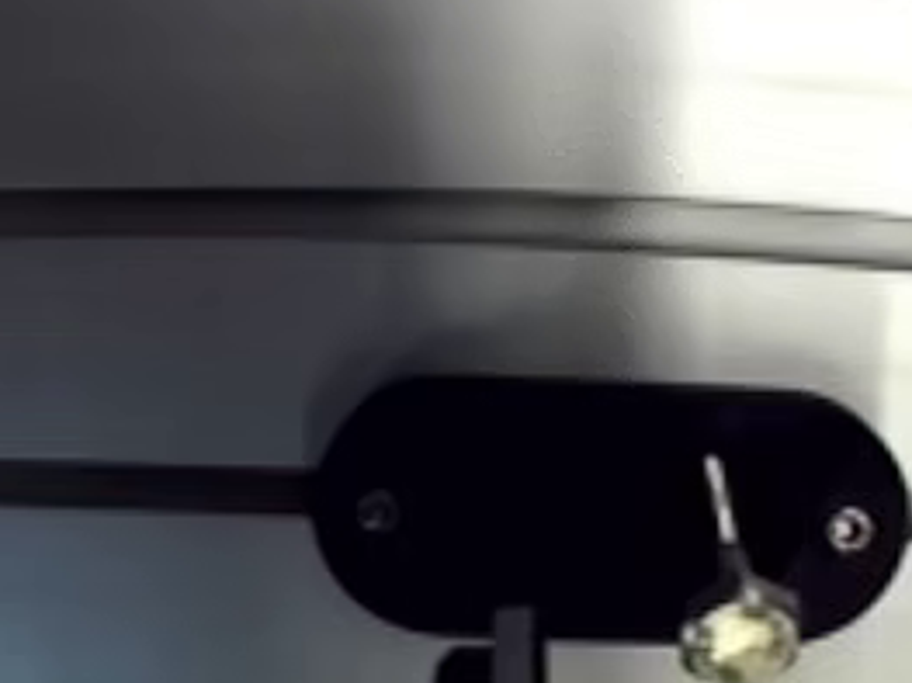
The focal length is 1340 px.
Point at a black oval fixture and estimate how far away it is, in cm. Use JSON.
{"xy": [521, 500], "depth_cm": 22.6}
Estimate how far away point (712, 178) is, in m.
0.219
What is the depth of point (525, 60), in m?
0.213
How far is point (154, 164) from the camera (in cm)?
21.7
